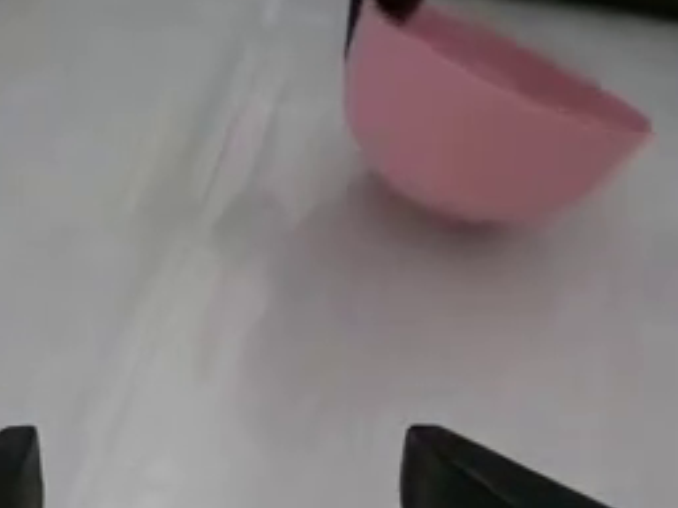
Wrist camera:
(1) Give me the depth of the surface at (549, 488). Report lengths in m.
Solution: 0.091m.
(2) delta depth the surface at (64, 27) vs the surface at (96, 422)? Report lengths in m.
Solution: About 0.221m further away.
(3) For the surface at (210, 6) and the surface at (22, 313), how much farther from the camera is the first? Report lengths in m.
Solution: That's about 0.234m.
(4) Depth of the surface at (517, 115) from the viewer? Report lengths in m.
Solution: The surface at (517, 115) sits about 0.384m away.
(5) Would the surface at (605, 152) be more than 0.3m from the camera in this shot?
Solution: Yes.
